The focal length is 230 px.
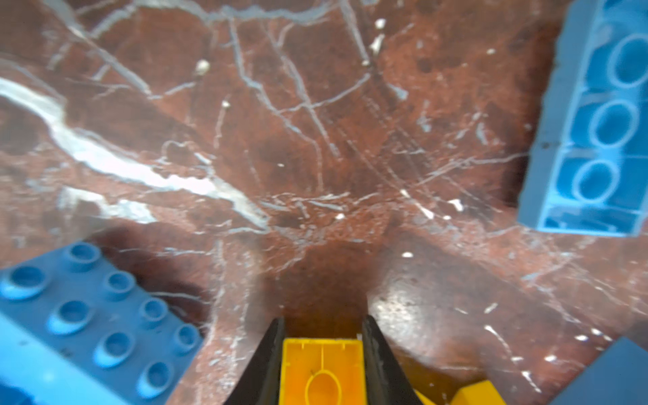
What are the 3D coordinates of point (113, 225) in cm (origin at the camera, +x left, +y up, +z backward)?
(8.3, -0.9, -9.0)

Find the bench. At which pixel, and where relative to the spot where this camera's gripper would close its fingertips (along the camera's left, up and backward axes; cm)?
(316, 140), offset (0.2, 7.1, 1.3)

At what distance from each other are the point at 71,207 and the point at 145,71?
5.9 centimetres

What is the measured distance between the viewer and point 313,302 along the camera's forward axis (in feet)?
0.313

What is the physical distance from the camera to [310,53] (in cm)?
7.6

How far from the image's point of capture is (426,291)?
9.3 centimetres

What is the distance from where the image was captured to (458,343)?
9.8cm

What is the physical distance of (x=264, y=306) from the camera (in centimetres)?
9.6

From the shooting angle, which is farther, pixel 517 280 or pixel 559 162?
pixel 517 280

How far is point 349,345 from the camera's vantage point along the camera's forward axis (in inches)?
3.34

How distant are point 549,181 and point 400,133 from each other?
0.154ft

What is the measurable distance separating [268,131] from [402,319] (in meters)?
0.090

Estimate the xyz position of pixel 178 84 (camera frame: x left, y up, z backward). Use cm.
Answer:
(5.0, 3.8, -7.8)

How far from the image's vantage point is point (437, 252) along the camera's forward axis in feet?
0.295

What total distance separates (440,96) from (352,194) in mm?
44

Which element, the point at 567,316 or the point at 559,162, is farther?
the point at 567,316

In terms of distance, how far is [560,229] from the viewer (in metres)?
0.072
